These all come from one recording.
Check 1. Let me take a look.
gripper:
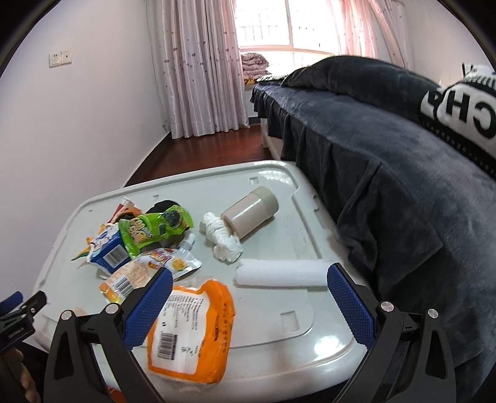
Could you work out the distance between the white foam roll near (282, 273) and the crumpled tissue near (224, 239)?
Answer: 8.9 centimetres.
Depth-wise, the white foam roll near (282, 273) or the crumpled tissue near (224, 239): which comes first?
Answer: The white foam roll.
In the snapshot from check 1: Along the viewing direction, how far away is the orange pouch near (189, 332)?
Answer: 15.1 centimetres.
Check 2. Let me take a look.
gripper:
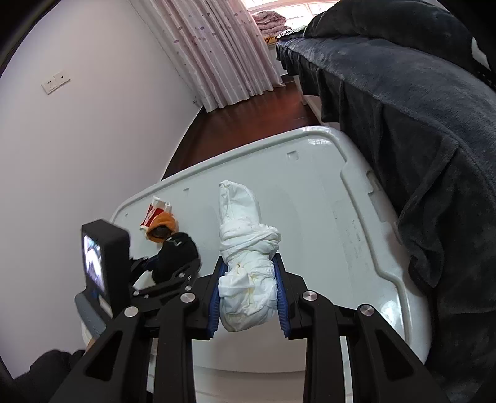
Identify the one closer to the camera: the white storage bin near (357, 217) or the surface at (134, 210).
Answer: The white storage bin near (357, 217).
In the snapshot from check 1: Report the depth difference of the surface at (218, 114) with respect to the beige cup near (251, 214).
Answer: 144.4 centimetres.
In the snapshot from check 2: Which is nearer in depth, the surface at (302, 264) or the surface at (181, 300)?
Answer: The surface at (181, 300).
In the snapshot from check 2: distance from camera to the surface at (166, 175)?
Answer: 113.9 centimetres.
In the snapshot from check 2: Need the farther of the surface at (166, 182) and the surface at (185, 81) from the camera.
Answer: The surface at (185, 81).
